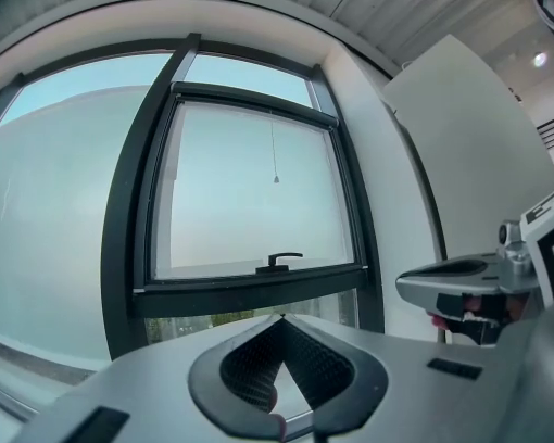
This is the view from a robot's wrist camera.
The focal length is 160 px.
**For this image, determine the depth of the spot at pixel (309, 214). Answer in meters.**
About 0.694 meters.

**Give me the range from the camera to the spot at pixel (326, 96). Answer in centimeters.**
About 93.0 centimeters.

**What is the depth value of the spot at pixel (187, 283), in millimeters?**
About 403 millimeters.

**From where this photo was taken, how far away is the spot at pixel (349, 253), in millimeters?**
About 692 millimeters.

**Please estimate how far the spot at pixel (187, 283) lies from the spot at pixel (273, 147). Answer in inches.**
About 25.8 inches.

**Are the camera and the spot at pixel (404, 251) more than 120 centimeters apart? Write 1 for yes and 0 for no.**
0

